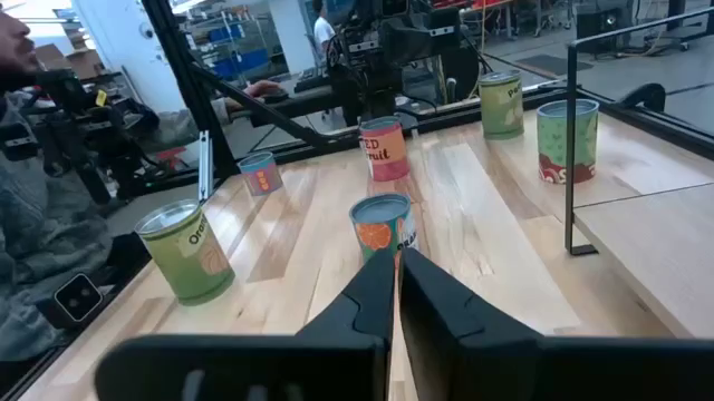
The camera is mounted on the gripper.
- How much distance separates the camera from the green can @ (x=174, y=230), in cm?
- I'd say 35.7cm.
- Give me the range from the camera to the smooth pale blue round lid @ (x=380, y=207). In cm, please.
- I'd estimate 37.0cm.
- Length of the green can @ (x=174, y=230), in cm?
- That's around 11.2cm.
